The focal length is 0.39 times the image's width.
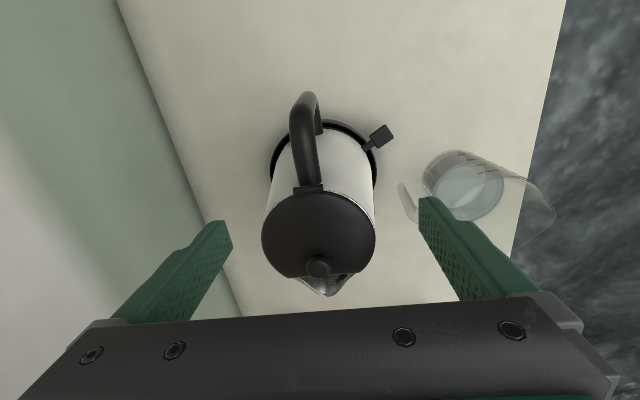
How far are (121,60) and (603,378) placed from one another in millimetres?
507

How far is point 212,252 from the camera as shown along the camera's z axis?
5.34 inches

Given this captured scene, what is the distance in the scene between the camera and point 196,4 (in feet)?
1.187

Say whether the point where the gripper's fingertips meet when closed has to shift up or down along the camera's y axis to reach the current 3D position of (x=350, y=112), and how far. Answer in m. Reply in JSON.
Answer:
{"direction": "up", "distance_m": 0.153}

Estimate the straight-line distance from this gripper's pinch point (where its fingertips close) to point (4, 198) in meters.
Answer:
0.278

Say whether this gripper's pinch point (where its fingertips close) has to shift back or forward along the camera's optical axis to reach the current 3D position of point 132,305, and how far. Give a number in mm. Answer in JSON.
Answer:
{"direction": "back", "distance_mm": 58}

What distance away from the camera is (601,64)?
1.105 m

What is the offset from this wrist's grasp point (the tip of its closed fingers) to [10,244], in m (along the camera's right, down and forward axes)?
(-0.264, 0.024, 0.072)

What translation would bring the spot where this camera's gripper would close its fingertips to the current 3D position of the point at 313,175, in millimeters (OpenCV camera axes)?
(-6, -37, 98)

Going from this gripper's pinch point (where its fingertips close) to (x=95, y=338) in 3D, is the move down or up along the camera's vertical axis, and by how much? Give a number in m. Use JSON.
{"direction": "down", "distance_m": 0.021}

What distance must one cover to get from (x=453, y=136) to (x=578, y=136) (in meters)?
1.303

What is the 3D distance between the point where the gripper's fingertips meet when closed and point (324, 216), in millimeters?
97

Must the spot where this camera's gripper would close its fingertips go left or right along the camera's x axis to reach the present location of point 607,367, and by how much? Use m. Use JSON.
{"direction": "right", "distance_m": 0.060}

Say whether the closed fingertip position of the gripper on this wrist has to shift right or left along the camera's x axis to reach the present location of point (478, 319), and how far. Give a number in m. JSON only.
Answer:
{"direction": "right", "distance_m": 0.033}

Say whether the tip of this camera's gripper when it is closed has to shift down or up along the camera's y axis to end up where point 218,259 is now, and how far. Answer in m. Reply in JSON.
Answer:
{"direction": "down", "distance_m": 0.018}

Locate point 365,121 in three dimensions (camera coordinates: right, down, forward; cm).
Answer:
(7.3, -12.6, 42.4)

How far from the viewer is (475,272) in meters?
0.086

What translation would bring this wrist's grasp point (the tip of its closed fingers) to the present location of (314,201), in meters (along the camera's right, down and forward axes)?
(-0.005, -0.013, 0.093)

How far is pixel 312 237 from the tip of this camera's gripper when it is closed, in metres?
0.109

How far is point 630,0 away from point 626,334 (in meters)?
2.106
